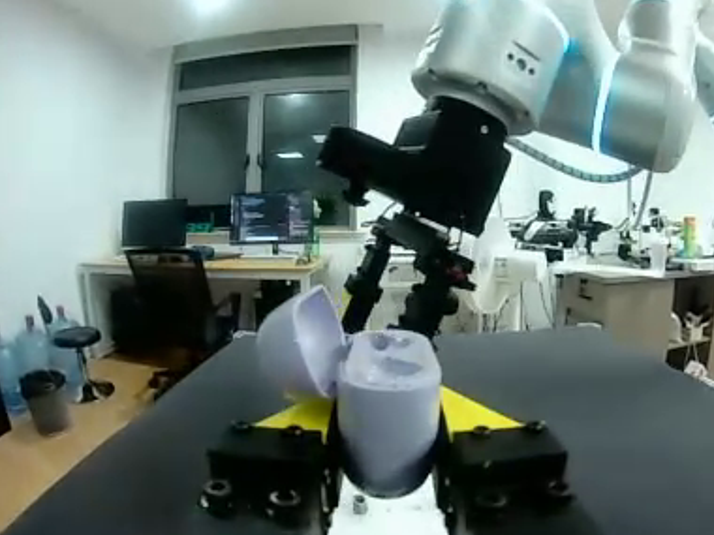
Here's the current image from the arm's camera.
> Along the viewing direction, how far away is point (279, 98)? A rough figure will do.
116 inches
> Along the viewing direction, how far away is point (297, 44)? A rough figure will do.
108 inches
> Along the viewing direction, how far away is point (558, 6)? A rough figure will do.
8 inches
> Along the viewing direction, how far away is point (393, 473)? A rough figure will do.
4 inches
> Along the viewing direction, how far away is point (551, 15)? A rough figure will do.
8 inches
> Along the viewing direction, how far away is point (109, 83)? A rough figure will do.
92 inches
